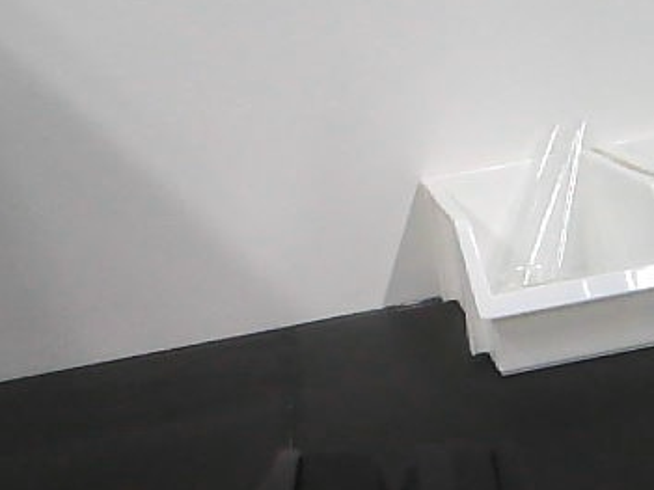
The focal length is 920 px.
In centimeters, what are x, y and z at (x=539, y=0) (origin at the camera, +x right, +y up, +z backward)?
(18.2, 21.0, -79.0)

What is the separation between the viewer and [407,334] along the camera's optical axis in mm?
762

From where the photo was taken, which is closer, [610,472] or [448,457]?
[448,457]

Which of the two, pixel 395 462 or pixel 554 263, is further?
pixel 554 263

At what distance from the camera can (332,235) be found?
0.83 m

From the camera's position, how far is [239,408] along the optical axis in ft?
2.22

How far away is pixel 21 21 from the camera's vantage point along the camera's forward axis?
2.540ft

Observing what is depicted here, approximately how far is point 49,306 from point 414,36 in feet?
1.30

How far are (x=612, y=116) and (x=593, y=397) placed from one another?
1.070ft

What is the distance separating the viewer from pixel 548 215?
809 mm

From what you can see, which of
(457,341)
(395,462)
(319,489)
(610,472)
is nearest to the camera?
(319,489)

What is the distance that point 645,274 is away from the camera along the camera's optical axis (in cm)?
61.3

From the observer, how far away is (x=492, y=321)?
62.8 cm

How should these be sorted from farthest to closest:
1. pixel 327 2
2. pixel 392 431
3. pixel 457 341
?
pixel 327 2
pixel 457 341
pixel 392 431

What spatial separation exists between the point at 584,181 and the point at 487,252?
0.10m

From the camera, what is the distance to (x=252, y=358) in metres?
0.77

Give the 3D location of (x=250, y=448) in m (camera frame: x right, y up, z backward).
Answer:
(-0.051, -0.135, -0.614)

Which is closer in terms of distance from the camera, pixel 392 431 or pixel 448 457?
pixel 448 457

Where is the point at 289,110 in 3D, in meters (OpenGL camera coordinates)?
(-0.032, 0.115, -0.802)

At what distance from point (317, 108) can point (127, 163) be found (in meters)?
0.17

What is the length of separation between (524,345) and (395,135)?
25.3 cm

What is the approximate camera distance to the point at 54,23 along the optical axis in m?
0.78

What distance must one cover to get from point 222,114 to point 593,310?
35.8 cm
